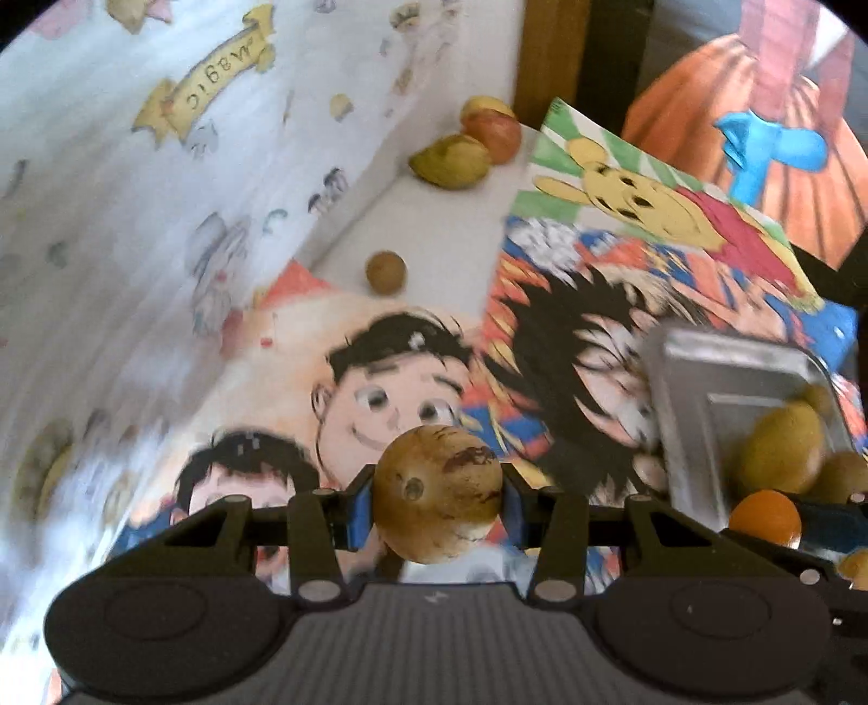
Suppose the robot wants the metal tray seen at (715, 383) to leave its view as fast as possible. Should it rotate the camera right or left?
Left.
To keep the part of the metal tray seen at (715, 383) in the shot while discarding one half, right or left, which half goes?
Left.
